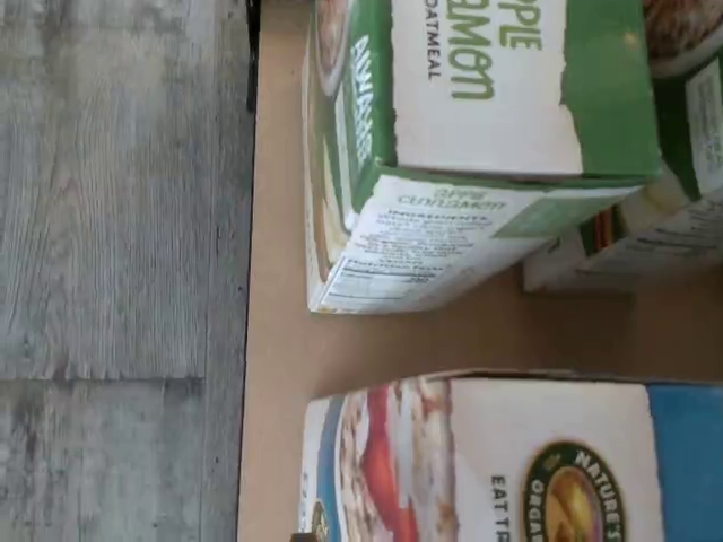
Between the tan shelf board @ (276,338) and the spot at (526,105), what's the distance, in cm? A rough figure will do. Number only.
21
Give the 3D distance separating the spot at (271,456) and the green-and-white carton @ (487,102). (Unit: cm) A rough figure will do. Number only.
22
What's the 3D distance the spot at (366,261) to the spot at (18,262), in cm? A rough figure will do. Number only.
27
what is distance of the green-and-white carton @ (487,102) to the camera
(Unit: cm) A rough figure will do. Number only.
15
How far is the spot at (18,262) from me, looking through this camera, in cm? A rough figure will do. Number only.
40
Is the tan shelf board @ (276,338) further back in the scene than the spot at (366,261)?
yes
How do the spot at (341,78) and the spot at (116,148) compare, which is closer to the camera?
spot at (341,78)
Identify whichever of the spot at (271,456) and the spot at (526,105) lies farther from the camera.
spot at (271,456)
